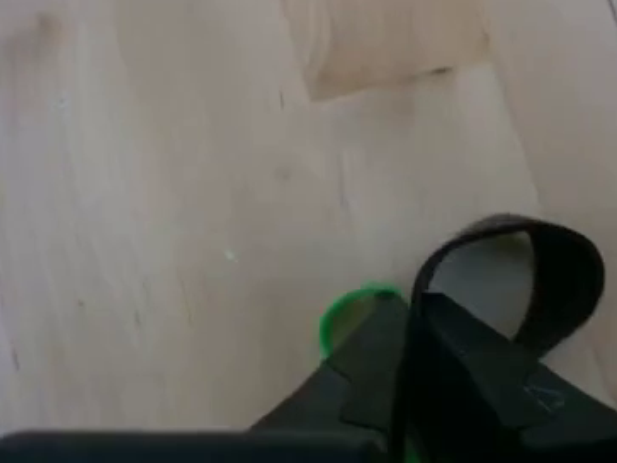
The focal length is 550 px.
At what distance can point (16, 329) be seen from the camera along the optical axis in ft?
0.383

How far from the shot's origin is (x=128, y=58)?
125 millimetres

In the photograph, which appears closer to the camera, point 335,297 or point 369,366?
point 369,366

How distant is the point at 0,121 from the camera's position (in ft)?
0.405

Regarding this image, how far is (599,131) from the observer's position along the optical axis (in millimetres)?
120

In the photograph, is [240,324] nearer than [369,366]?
No

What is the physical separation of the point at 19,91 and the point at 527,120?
0.368 feet

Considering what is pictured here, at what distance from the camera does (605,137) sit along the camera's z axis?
11.9cm

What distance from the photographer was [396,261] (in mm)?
117

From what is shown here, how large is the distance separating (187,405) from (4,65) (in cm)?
8.3

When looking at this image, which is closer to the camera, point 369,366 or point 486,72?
point 369,366

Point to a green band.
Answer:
(357, 317)

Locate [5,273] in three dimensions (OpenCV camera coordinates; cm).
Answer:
(-6.1, 0.8, 11.8)

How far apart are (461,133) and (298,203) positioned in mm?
40

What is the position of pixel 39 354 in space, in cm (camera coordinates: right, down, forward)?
(-5.3, 2.5, 11.6)

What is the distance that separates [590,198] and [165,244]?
0.093m

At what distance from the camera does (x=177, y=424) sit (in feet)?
0.370

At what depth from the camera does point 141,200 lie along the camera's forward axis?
0.394 feet
